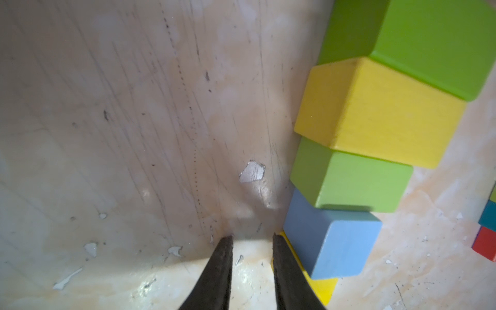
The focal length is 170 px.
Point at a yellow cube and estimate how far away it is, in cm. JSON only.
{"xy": [371, 112], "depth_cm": 6.1}
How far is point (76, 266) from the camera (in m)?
0.08
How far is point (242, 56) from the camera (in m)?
0.07
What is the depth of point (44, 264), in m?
0.07
